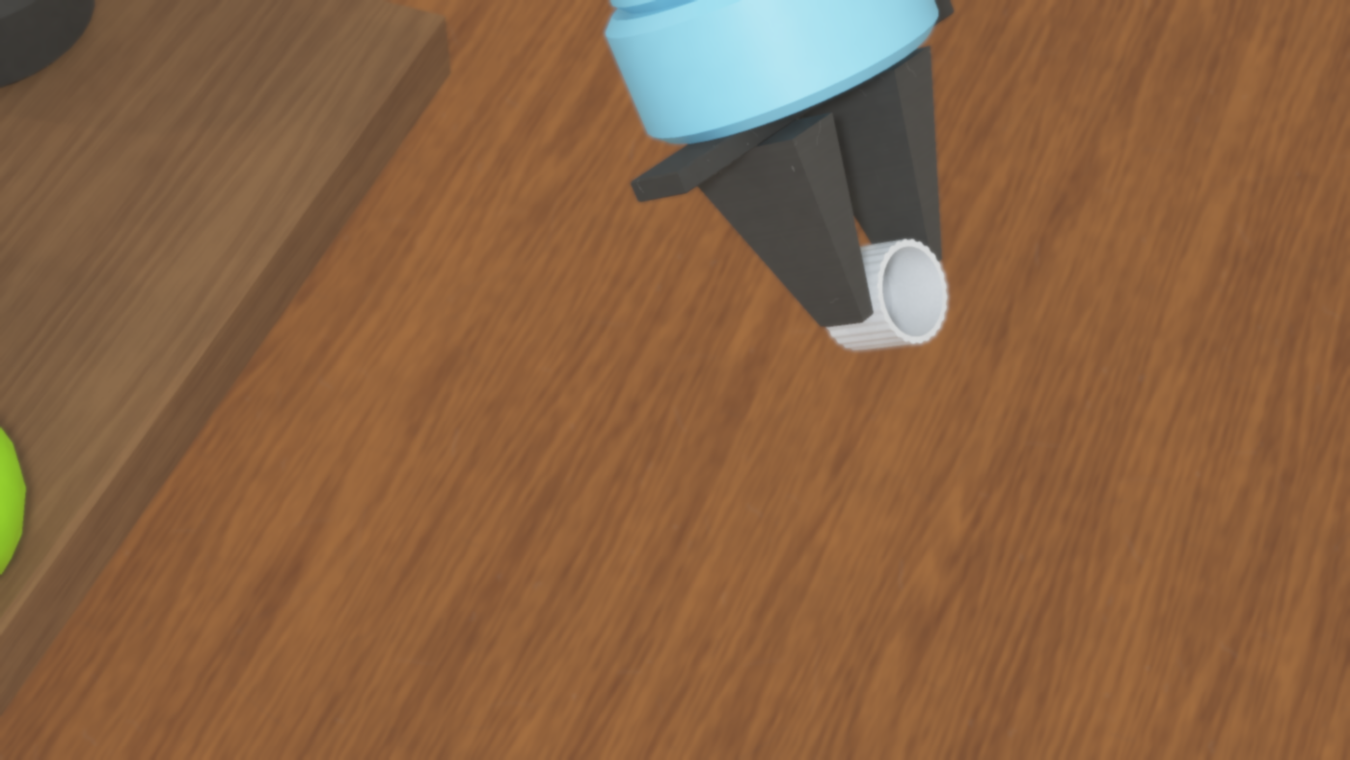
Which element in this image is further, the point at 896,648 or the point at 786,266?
the point at 896,648

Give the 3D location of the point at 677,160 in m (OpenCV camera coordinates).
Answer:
(0.001, -0.054, 0.614)

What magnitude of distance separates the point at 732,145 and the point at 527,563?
115.4cm

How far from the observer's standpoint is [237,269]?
79.5 cm

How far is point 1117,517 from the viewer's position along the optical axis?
177.1 cm

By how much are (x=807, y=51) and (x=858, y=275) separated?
0.217 ft

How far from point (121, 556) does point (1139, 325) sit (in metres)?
0.77

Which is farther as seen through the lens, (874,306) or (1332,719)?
(1332,719)

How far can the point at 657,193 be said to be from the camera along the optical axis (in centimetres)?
61.0

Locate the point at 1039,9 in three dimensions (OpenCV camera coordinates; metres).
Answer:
(0.314, -0.320, 2.159)

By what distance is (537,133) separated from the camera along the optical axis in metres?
2.06

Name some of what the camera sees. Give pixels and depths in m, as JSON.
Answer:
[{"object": "cap", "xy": [898, 297], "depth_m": 0.674}]

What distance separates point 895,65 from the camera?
25.41 inches

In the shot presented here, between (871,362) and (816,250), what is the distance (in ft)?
4.09

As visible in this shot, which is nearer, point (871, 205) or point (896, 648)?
point (871, 205)

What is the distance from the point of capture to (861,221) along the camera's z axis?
67.3 cm

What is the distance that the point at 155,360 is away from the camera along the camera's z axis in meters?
0.77

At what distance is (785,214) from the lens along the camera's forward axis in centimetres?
63.3
